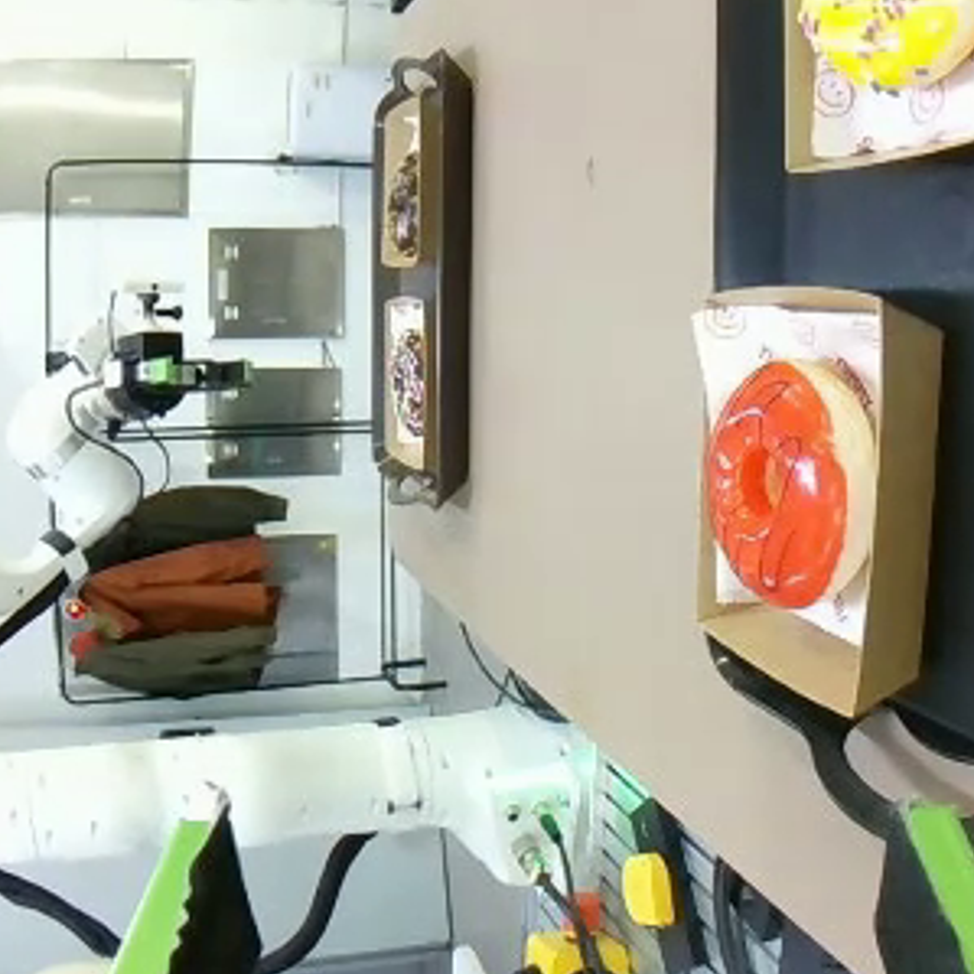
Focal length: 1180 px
Question: The boxed red donut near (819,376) never gets reached by a sideways scan starting at the image centre if the scan goes which way, right or left?
Answer: left

Question: After spinning the image half a turn, is the box near (848,679) on the left-hand side?
Answer: yes

